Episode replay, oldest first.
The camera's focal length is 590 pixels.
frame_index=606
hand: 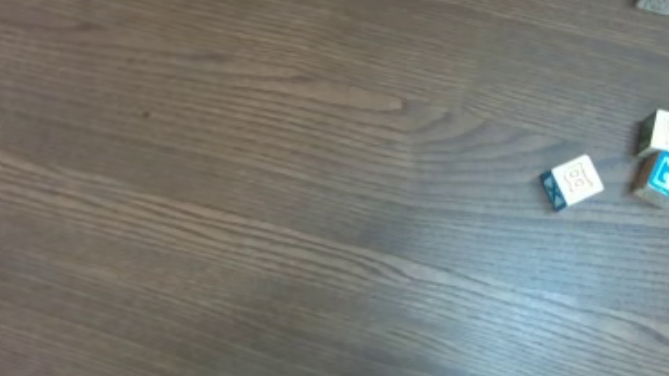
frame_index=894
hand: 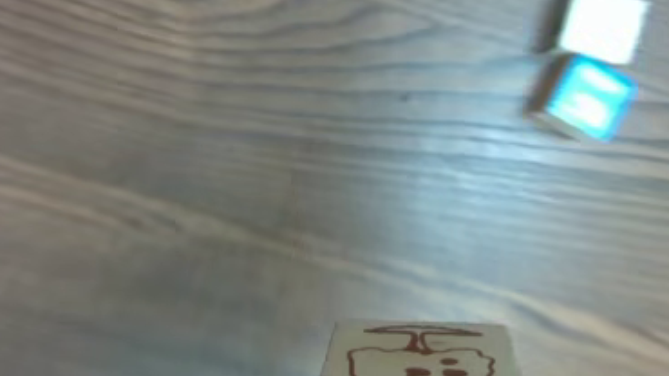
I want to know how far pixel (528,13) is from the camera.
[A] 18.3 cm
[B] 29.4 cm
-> B
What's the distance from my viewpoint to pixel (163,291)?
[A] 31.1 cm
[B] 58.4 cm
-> A
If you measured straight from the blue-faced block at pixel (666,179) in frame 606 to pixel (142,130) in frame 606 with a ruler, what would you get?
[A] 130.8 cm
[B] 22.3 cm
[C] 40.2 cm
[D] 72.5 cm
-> C
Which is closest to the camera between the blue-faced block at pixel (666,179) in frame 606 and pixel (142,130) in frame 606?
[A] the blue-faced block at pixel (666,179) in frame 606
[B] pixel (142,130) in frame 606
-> A
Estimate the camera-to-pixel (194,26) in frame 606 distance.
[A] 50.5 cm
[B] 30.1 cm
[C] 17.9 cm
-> A
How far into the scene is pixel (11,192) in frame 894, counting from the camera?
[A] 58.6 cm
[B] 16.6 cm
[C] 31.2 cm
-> C
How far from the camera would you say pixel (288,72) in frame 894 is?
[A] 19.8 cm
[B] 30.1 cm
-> B
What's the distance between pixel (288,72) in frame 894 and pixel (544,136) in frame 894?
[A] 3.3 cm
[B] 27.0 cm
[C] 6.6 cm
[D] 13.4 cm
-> D
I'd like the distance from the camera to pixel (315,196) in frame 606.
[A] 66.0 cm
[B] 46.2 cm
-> B
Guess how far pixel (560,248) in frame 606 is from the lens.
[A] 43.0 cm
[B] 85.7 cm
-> A
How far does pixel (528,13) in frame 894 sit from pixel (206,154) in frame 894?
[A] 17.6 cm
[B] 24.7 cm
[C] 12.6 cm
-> A
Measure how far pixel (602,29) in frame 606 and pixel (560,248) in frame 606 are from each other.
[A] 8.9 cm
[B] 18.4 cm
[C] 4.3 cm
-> B
